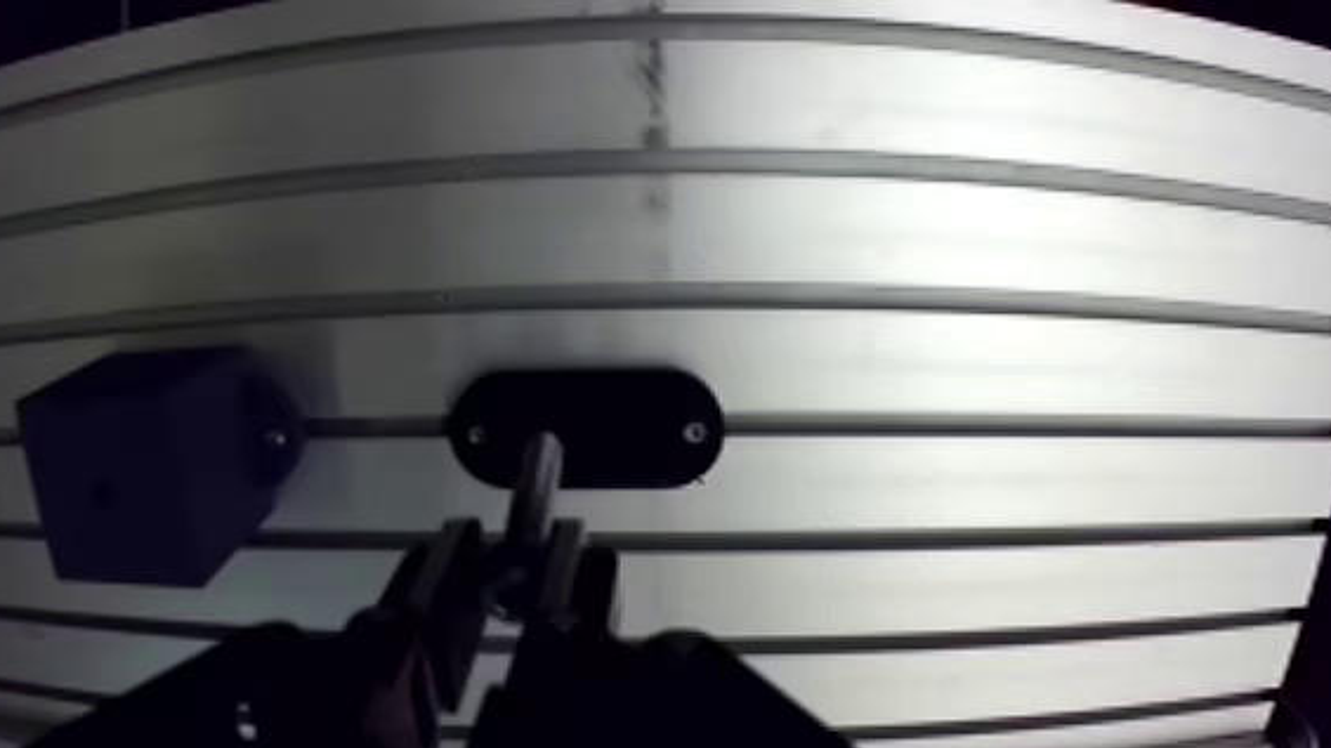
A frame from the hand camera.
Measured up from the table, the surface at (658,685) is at 223 millimeters.
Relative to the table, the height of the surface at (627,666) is 218 millimeters.
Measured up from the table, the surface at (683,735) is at 228 millimeters.
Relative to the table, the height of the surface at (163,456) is 70 millimeters.
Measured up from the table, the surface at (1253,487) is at 0 millimeters.
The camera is 330 millimeters above the table.
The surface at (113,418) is 70 millimeters above the table.
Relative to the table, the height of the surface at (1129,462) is 0 millimeters.
